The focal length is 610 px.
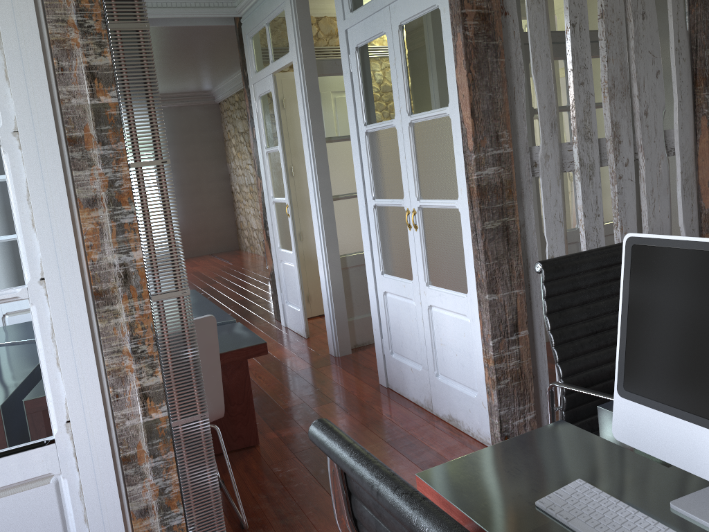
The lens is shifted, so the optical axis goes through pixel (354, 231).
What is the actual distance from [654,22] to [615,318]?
136 cm

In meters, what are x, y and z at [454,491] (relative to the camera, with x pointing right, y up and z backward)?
(0.20, -0.53, -1.25)

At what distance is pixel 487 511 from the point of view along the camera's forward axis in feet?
3.83

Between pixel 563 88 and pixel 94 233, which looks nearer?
pixel 94 233

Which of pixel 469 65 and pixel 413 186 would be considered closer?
pixel 469 65

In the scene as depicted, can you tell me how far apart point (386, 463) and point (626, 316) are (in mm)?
1950

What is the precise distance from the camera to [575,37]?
2.45 m

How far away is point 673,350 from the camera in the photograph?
3.68 ft

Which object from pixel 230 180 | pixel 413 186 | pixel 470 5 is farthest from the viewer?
pixel 230 180

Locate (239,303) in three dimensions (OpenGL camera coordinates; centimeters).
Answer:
(-128, -80, -684)

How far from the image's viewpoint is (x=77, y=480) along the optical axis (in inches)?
71.3

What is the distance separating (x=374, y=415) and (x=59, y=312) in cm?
209

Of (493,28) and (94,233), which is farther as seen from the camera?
(493,28)

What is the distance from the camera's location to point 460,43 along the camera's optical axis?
2.19 metres

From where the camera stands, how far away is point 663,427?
44.8 inches

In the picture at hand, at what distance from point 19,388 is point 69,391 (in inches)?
5.3

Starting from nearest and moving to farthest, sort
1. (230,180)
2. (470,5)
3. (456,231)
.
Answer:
(470,5)
(456,231)
(230,180)

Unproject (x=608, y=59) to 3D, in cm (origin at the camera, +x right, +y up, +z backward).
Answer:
(105, 71, -253)

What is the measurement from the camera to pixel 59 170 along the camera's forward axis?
5.70ft

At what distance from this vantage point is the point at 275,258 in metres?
5.53

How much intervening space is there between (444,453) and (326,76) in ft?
9.12

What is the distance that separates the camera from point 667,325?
1.13 meters

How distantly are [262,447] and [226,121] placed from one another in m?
8.80
